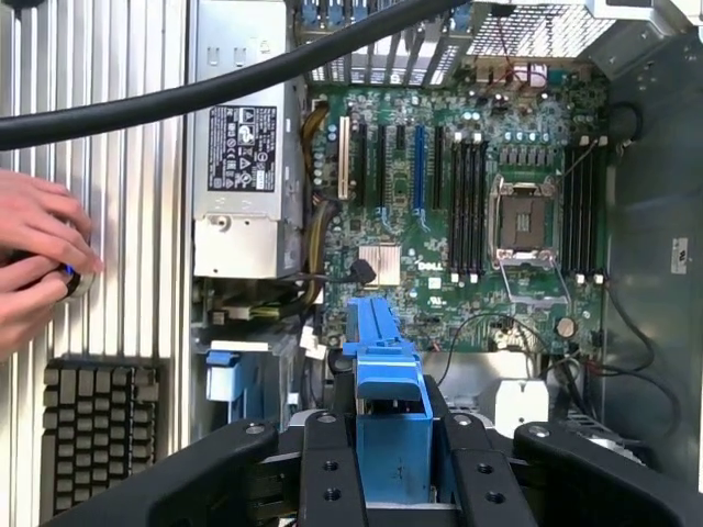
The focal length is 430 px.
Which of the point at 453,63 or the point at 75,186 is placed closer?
the point at 453,63

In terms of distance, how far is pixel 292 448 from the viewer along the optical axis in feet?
0.34

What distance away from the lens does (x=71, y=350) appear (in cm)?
49.6

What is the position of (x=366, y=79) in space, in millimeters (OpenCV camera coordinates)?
(16, -199, 454)

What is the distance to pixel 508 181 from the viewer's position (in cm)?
47.3

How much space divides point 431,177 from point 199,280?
26.8 centimetres

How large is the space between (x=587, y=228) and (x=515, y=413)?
8.71 inches

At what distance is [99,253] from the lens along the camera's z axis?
493mm

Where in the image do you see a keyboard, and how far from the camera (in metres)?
(99, 434), 0.461 metres

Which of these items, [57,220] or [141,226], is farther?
[141,226]

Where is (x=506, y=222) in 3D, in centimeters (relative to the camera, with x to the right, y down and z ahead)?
(17.1, -5.0, 47.2)

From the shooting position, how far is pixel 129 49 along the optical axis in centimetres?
48.5

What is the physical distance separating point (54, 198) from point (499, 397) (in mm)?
493

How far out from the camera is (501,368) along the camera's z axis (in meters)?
0.49

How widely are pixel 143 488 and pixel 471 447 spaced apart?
6.7 cm

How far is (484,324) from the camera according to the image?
0.48 meters

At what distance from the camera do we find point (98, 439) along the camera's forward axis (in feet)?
1.51

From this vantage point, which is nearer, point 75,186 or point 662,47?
point 662,47
